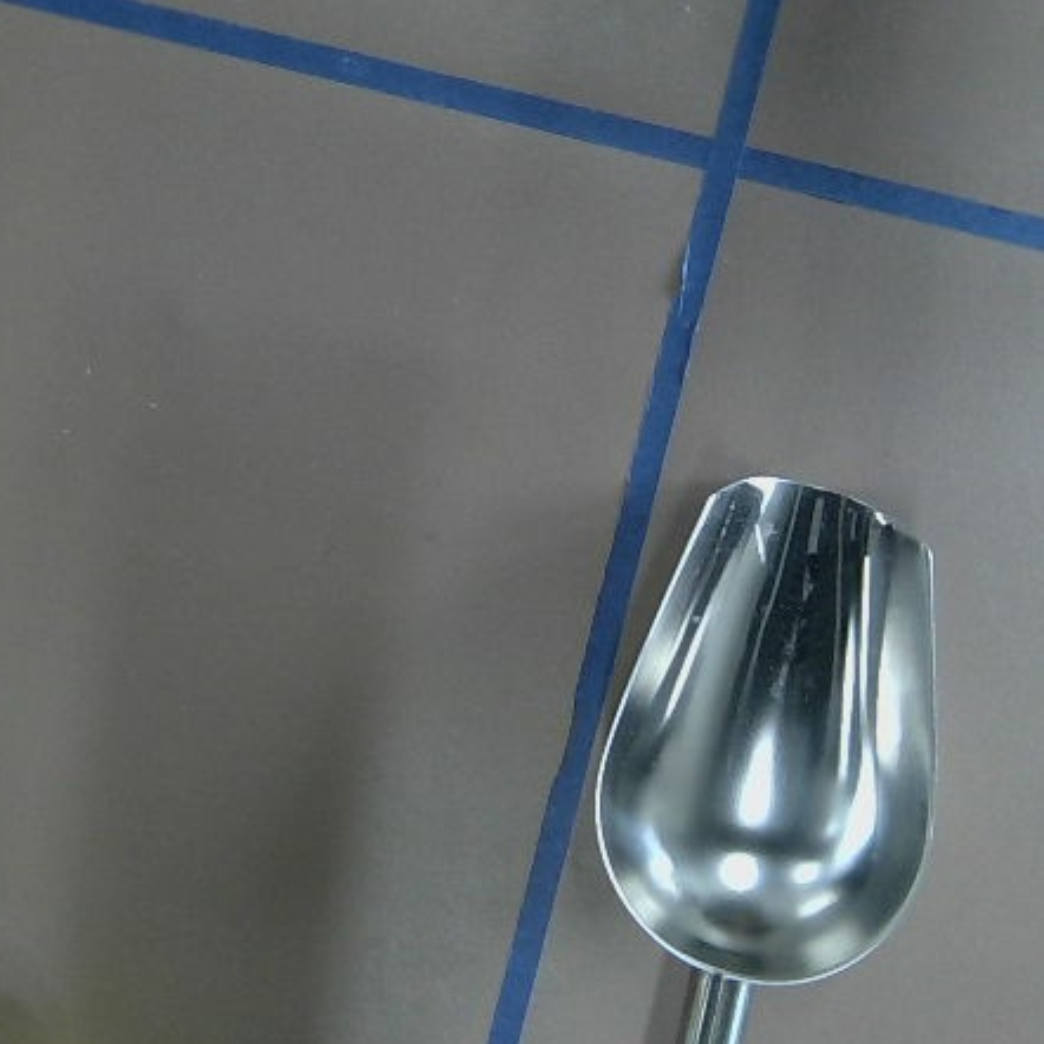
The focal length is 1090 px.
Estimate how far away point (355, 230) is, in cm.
34.5
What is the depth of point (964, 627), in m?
0.350
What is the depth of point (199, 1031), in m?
0.360
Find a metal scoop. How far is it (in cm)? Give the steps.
Position in the image: (771, 745)
Edges: (596, 803), (929, 803)
Size in pixels = 929 - 596 = 333 px
Real size ≈ 9.9 cm
Distance from the camera = focal length × real size / size in pixels = 1090 × 9.9 / 333 = 32.4 cm
